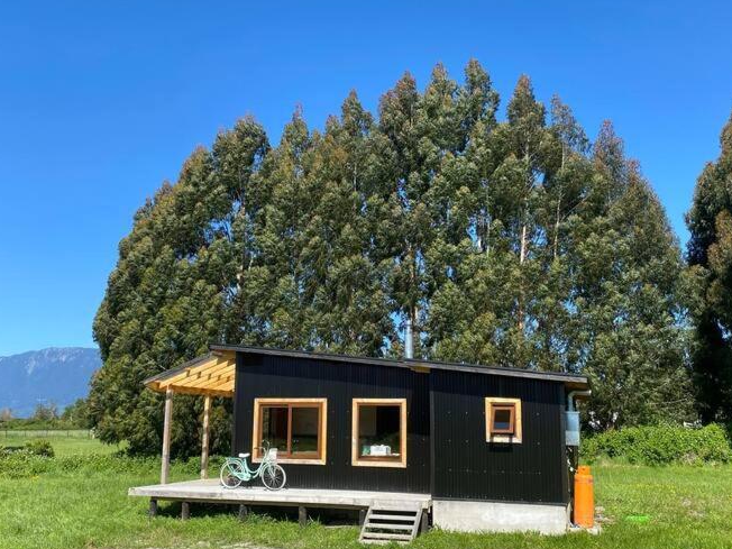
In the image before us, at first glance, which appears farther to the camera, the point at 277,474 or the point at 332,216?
the point at 332,216

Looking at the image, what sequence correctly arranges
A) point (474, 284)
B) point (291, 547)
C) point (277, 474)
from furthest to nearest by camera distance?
point (474, 284)
point (277, 474)
point (291, 547)

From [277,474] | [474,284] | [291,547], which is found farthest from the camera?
[474,284]

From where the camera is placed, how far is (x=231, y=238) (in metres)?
31.1

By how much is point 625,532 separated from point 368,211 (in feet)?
68.8

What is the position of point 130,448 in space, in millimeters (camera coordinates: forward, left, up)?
(28874, 9653, -7140)

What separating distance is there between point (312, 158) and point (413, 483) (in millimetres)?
21130

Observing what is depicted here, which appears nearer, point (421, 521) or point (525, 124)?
point (421, 521)

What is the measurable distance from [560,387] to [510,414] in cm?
107

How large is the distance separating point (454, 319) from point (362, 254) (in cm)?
512

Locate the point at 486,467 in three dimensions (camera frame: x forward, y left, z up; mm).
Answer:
(13370, -2285, -3657)

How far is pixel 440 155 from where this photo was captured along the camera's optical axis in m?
31.4

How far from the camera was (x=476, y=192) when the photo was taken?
30.3 m

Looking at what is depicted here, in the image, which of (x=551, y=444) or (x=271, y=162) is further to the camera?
(x=271, y=162)

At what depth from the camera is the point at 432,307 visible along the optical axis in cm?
2822

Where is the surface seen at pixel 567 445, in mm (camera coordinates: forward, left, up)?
(13340, -3803, -3220)

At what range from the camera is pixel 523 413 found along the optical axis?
1336 centimetres

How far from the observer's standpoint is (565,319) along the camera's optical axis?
2863 cm

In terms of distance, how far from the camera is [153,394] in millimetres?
28380

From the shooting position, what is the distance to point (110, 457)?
27605mm

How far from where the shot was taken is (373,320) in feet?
96.4

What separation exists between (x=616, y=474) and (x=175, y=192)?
2194cm

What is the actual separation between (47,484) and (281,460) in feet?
31.7
